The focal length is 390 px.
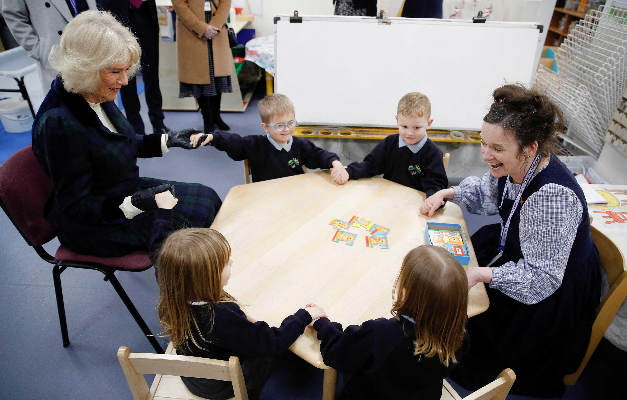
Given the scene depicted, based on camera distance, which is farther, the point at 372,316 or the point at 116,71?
the point at 116,71

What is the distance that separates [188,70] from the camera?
3.70 metres

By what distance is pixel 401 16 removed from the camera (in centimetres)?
354

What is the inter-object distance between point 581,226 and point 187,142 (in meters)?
1.82

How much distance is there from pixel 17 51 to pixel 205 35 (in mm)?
2052

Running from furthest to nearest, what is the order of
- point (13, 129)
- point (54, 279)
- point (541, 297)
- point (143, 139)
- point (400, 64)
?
point (13, 129)
point (400, 64)
point (143, 139)
point (54, 279)
point (541, 297)

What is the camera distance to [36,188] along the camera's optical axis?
5.40 feet

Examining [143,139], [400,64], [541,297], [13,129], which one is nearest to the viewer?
[541,297]

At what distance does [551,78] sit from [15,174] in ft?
11.8

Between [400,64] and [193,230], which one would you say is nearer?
[193,230]

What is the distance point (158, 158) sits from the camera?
3.64 m

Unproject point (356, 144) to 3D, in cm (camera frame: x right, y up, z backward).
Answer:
(33, 42, -302)

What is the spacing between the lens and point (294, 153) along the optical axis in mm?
2213

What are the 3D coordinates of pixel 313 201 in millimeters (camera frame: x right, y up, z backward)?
(0, -6, -1850)

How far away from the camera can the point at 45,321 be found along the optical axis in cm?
208

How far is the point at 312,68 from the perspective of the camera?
9.53ft

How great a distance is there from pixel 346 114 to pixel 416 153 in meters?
1.03

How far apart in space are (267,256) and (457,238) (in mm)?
774

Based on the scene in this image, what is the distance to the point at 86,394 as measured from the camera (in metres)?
1.74

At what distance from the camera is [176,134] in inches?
83.4

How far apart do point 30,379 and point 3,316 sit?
20.1 inches

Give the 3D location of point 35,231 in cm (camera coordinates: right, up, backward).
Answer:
(-115, -13, -164)
